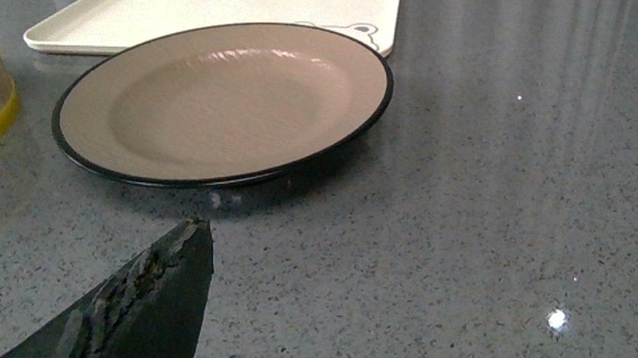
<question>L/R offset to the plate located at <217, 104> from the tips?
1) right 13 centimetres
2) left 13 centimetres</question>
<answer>2) left 13 centimetres</answer>
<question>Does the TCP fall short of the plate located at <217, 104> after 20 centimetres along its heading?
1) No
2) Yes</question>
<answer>2) Yes</answer>
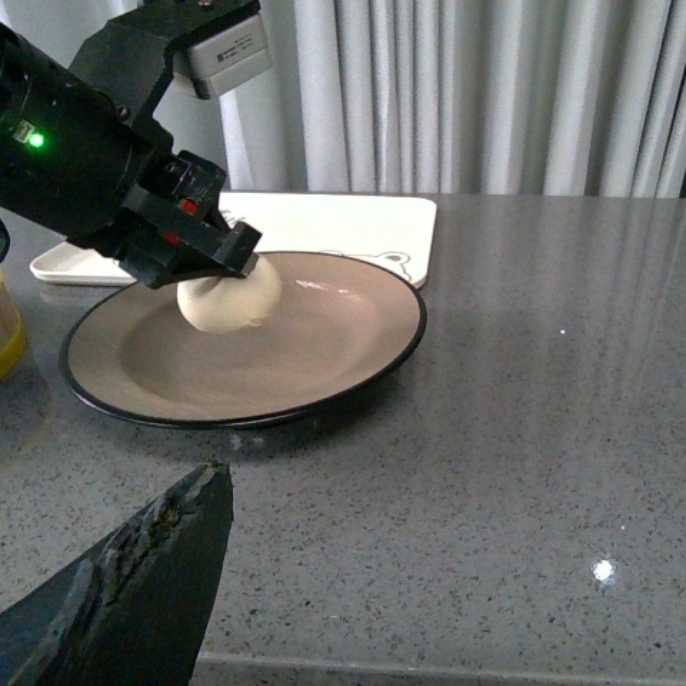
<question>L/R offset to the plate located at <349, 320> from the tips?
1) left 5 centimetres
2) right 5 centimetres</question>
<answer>1) left 5 centimetres</answer>
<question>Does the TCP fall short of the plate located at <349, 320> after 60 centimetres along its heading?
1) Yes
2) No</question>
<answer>2) No</answer>
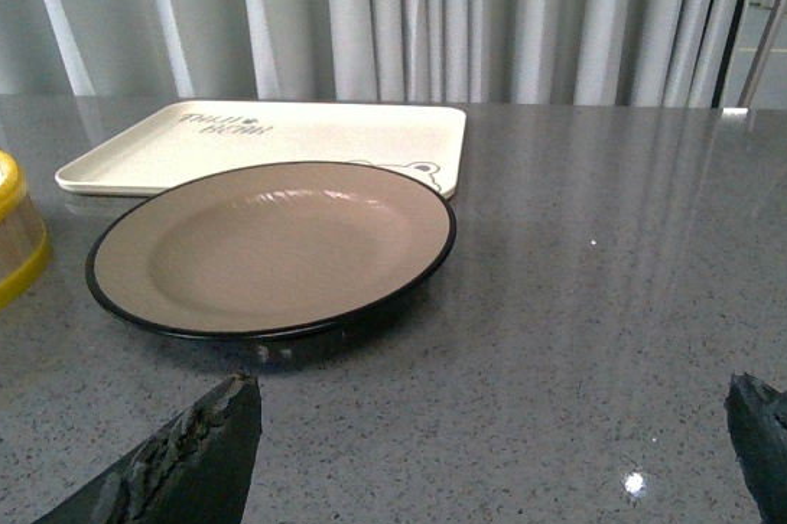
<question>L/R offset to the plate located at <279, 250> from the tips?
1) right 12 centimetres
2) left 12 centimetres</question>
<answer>2) left 12 centimetres</answer>
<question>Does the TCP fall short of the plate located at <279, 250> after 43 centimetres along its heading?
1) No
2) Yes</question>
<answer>1) No</answer>
